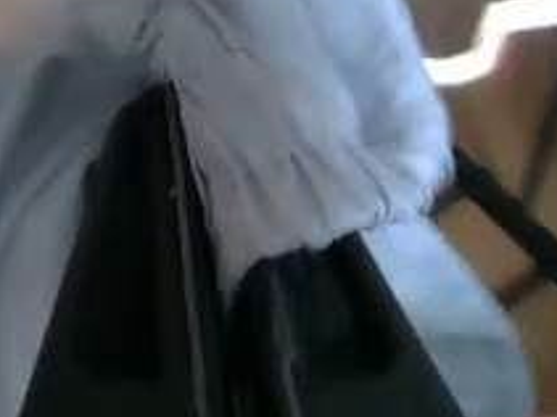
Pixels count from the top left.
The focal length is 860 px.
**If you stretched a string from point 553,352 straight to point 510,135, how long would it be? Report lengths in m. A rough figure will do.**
Roughly 0.3 m.

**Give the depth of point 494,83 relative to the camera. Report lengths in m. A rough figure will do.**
It's roughly 1.3 m from the lens.

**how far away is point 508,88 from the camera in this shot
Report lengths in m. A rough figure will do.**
That's 1.3 m.

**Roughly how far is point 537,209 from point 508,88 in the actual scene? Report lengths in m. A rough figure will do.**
I get 0.2 m.

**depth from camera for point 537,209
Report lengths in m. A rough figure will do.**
1.3 m.

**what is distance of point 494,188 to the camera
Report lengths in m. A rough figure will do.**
That's 1.2 m.

